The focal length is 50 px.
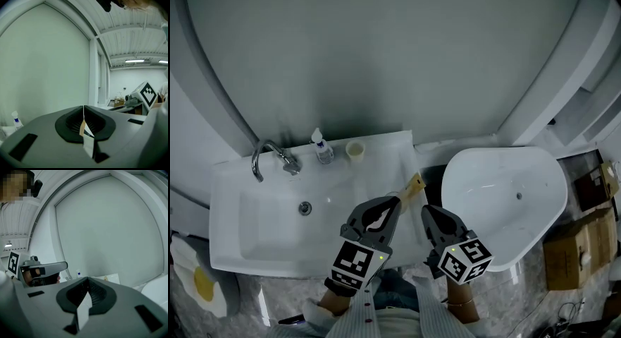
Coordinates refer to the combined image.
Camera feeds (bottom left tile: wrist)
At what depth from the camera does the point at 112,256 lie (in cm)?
49.7

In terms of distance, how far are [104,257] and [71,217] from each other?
0.80 m

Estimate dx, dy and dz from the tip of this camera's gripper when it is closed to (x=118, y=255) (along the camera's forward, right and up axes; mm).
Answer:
(353, 370, 39)

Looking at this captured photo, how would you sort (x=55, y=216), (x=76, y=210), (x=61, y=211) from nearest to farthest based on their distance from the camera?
1. (x=76, y=210)
2. (x=61, y=211)
3. (x=55, y=216)

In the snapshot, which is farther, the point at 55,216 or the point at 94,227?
the point at 55,216

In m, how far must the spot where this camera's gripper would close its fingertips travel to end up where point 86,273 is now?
0.61

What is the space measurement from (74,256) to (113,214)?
750mm

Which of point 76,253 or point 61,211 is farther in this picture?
point 61,211

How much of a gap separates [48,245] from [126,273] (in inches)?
49.07

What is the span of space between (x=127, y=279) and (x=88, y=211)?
3.362 feet

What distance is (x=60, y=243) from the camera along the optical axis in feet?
2.83

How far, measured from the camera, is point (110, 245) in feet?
1.60

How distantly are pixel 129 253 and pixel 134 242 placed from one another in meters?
0.13

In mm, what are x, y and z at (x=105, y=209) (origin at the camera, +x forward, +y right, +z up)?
(453, 249, 564)

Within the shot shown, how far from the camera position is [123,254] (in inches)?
17.12

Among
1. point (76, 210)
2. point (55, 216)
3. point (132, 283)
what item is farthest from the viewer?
point (55, 216)

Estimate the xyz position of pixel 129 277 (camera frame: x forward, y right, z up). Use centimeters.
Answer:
(41.3, 53.0, -28.3)

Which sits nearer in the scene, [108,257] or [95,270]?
[108,257]

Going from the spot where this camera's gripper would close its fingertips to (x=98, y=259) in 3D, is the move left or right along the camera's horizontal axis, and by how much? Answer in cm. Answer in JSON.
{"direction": "right", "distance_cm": 16.1}

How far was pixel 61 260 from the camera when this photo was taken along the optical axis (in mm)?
802

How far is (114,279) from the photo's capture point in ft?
1.10

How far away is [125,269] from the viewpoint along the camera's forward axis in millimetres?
434

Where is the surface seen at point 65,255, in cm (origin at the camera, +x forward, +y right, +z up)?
(82.7, -31.9, -3.0)

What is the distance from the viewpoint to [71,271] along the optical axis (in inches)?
31.63

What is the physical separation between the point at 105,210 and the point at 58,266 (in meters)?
0.73

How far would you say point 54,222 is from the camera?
840 mm

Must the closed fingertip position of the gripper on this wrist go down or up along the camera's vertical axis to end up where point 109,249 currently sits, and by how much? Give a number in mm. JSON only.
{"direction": "up", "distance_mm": 98}
